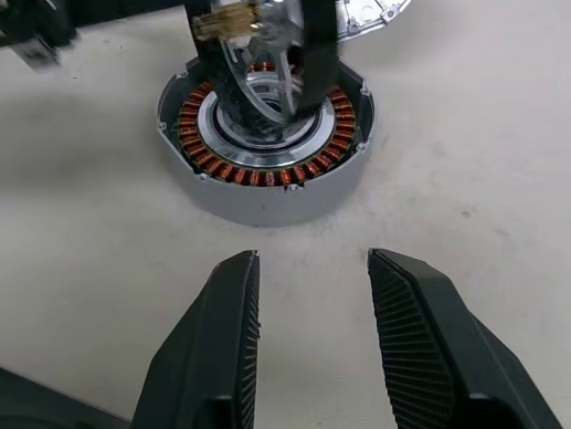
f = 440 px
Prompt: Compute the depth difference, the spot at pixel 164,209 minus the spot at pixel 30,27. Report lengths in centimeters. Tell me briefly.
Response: Estimated 6.2 cm.

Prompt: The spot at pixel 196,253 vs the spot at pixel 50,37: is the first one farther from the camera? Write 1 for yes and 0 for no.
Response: 1

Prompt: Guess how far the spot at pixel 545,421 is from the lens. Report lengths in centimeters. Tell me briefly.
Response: It's roughly 5.8 cm from the lens.

